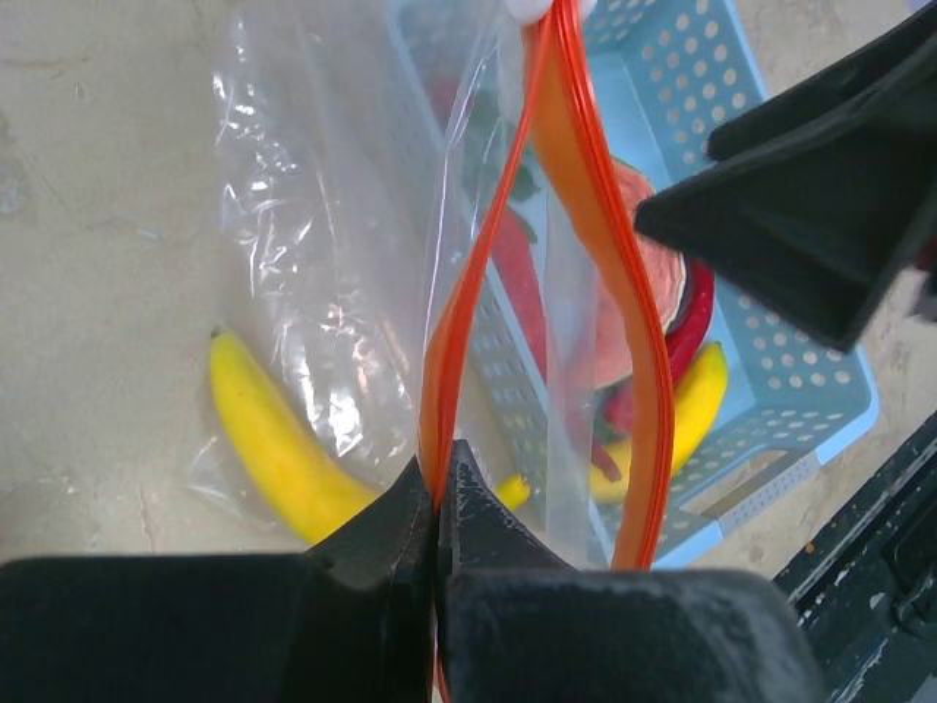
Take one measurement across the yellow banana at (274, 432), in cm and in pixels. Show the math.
Actual size ≈ 3.0 cm
Edges: (243, 462), (294, 415)
Size in the image = √((294 − 243)² + (462 − 415)²) = 69 px
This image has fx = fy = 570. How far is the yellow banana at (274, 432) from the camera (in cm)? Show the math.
Depth = focal length × actual size / size in the image = 570 × 3.0 / 69 = 24.8 cm
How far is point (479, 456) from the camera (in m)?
0.323
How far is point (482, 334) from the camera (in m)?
0.289
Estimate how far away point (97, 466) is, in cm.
25.6
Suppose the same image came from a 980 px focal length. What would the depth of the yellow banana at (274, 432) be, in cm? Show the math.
Depth = focal length × actual size / size in the image = 980 × 3.0 / 69 = 42.6 cm
